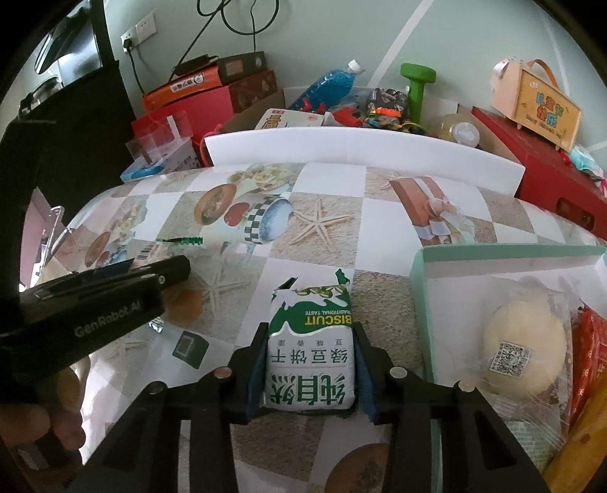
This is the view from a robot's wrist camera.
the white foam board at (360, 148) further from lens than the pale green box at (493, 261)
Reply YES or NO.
YES.
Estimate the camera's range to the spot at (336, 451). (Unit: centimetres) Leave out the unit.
8.9
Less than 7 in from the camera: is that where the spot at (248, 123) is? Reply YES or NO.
NO.
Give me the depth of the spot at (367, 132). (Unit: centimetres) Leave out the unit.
20.8
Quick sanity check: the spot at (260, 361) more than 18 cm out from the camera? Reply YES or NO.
NO.
